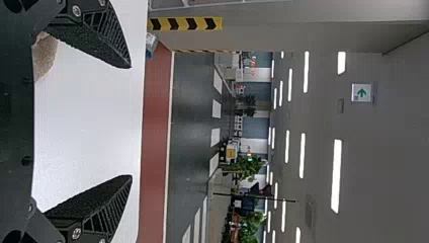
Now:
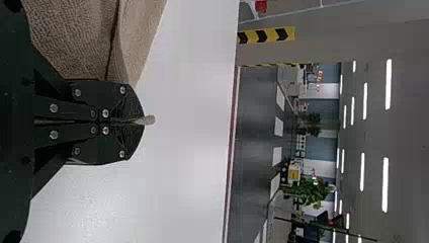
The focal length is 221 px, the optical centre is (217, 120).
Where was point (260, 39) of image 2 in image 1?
[191, 27]
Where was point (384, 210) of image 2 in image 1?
[301, 176]
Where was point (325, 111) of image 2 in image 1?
[259, 94]
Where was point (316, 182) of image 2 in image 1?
[250, 158]
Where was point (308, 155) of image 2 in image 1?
[244, 134]
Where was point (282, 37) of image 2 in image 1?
[211, 27]
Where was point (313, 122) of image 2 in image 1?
[248, 103]
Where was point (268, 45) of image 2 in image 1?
[199, 32]
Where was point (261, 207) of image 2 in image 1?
[201, 185]
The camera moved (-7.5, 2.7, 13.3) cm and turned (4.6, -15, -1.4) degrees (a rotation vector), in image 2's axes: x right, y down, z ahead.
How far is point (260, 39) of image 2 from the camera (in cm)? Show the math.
In image 1: (191, 27)
Lens distortion: small
Corrected for the turn = (191, 27) rotated by (-4.6, 15, 1.4) degrees = (251, 47)
Disparity in x = 251 − 260 = -9 px, too small to triangulate
Estimated depth ≈ 211.1 cm
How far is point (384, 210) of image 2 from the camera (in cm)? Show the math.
In image 1: (301, 176)
Lens distortion: small
Corrected for the turn = (301, 176) rotated by (-4.6, 15, 1.4) degrees = (378, 209)
Disparity in x = 378 − 384 = -6 px, too small to triangulate
Estimated depth ≈ 499.6 cm
